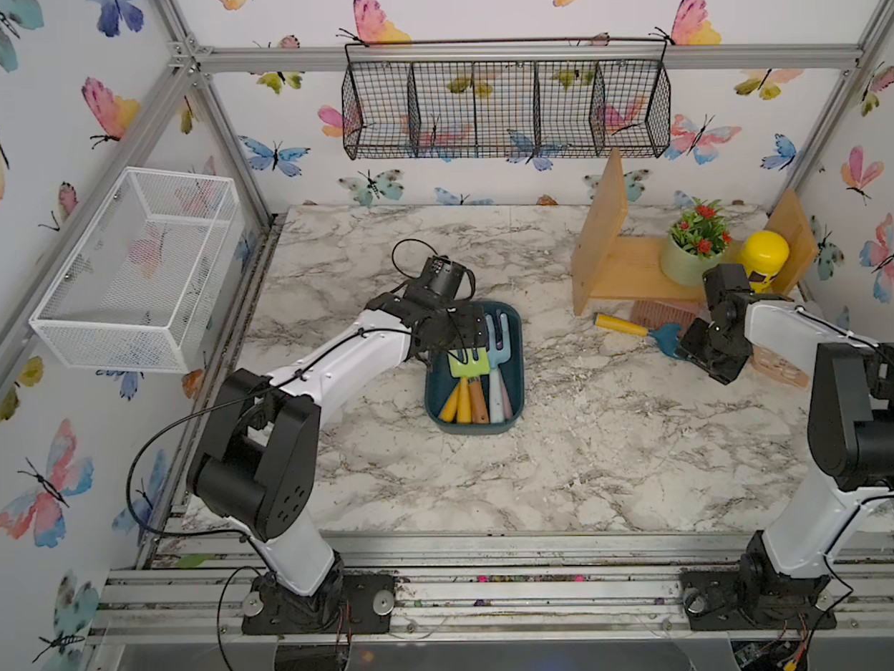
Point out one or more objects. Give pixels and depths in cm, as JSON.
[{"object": "teal claw rake yellow handle", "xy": [464, 389], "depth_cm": 92.1}, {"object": "teal plastic storage box", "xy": [439, 381], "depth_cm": 95.8}]
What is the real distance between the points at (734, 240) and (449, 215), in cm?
60.5
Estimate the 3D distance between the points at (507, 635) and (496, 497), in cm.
18.2
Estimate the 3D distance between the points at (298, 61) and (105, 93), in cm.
29.5
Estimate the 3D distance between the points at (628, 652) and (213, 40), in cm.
116.1
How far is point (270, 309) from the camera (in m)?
1.08
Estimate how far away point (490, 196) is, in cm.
126.6
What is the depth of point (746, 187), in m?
1.22
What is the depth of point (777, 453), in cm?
89.2
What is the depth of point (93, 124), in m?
0.78
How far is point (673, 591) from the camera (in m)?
0.77
